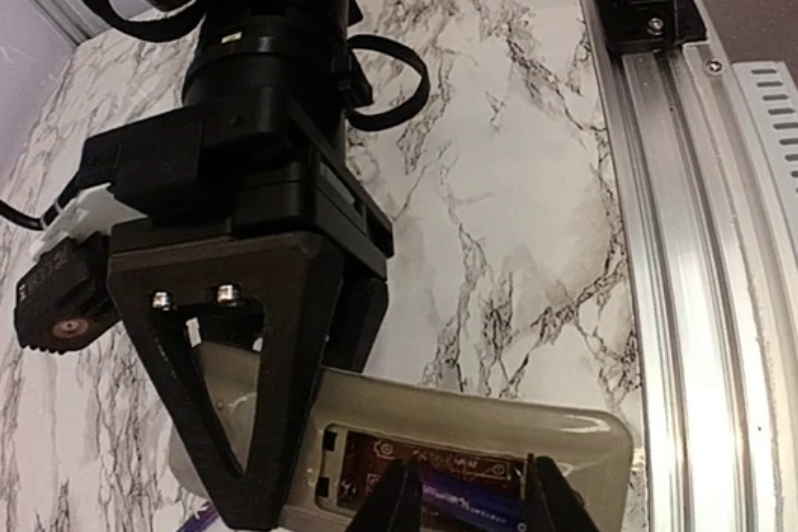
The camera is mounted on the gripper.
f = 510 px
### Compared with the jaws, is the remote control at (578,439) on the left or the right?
Easy: right.

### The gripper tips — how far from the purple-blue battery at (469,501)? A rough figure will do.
The fingertips are 2 cm from the purple-blue battery at (469,501).

